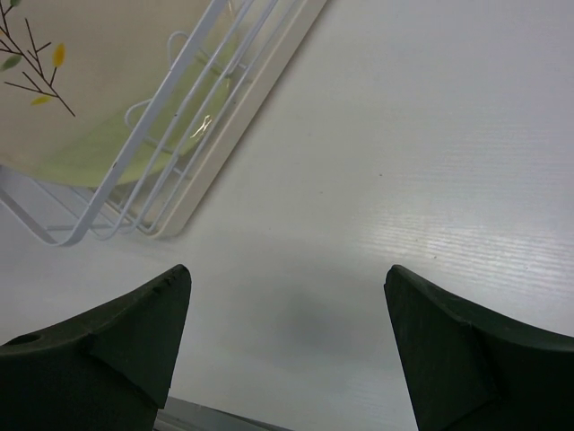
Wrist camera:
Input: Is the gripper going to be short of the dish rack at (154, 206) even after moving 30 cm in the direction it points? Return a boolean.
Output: false
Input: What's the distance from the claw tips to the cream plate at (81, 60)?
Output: 21.1 cm
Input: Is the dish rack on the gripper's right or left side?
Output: left
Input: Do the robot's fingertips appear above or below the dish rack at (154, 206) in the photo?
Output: below
